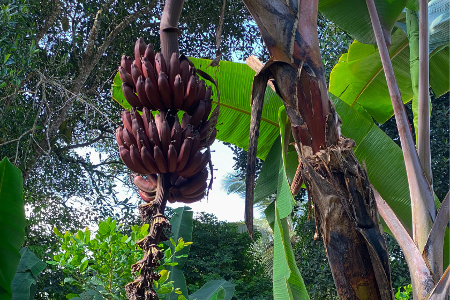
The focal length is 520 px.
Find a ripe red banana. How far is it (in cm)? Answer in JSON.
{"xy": [173, 69], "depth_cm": 191.1}
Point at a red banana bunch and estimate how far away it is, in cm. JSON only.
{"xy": [162, 81], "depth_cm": 187.2}
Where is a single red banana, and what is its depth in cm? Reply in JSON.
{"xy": [165, 136], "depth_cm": 185.3}
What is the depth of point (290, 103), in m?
1.956
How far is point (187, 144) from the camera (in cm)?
183.9
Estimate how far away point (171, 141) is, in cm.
185.6
